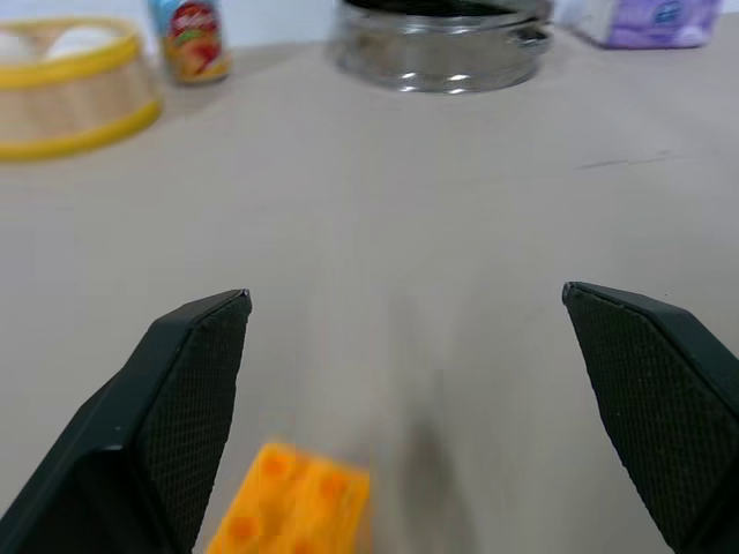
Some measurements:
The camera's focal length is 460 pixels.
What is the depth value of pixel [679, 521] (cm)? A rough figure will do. about 7 cm
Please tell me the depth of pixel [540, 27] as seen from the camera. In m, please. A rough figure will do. about 0.45 m
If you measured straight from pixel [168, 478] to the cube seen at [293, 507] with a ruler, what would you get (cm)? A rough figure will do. about 7 cm
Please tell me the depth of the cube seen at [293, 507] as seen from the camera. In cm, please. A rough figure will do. about 12 cm
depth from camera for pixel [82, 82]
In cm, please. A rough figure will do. about 34 cm
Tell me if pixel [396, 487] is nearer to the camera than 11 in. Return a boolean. true
